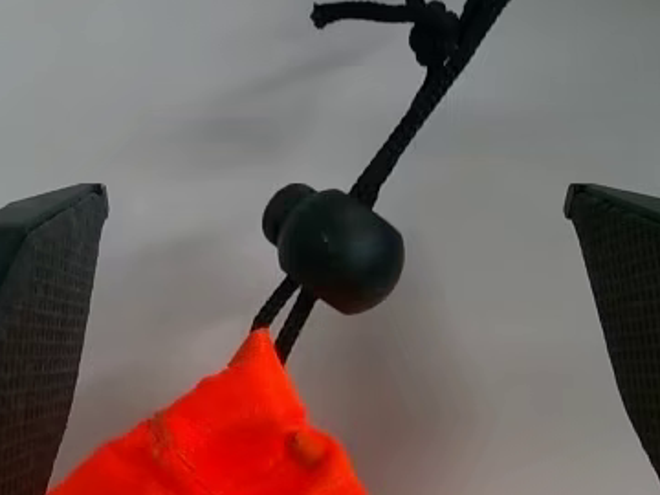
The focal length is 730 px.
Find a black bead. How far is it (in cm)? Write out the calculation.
Pixel: (340, 250)
Edges: (272, 202), (393, 287)
Span in the image = √((393 − 272)² + (287 − 202)²) = 148 px
Actual span ≈ 2.2 cm
Depth = focal length × actual span ÷ span in the image = 730 × 2.2 ÷ 148 = 10.9 cm
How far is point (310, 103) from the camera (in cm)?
15.5
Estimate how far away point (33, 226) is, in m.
0.077
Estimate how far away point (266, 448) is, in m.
0.099
